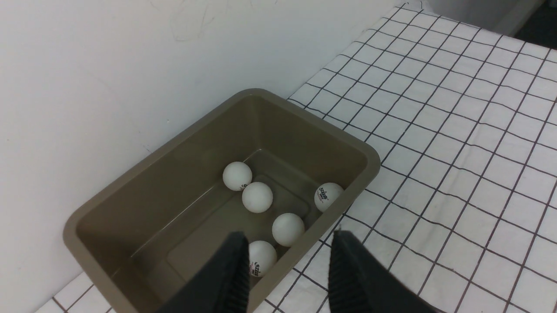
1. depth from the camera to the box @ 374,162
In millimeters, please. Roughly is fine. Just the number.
441
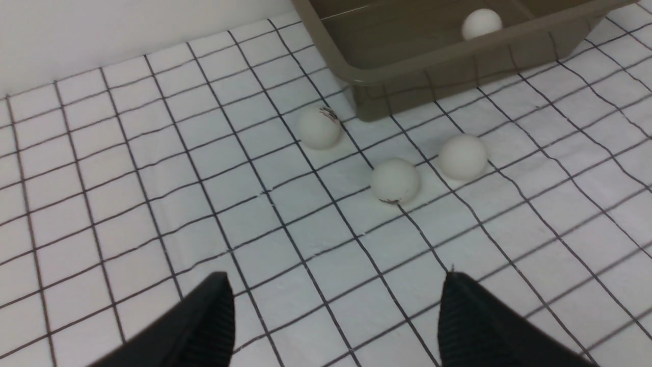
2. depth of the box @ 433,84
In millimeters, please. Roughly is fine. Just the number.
428
